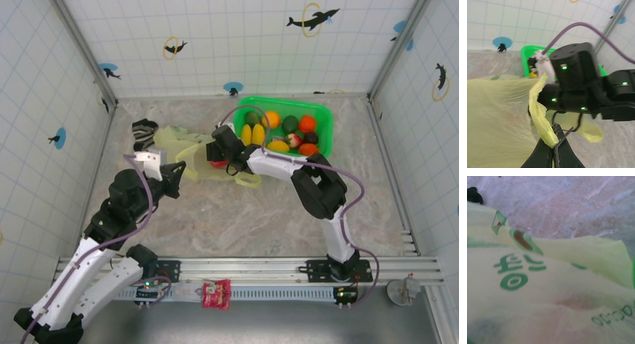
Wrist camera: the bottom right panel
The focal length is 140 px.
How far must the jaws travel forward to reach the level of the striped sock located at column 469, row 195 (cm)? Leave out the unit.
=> 28.5
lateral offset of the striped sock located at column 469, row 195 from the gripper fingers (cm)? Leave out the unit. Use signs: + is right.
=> -22.1
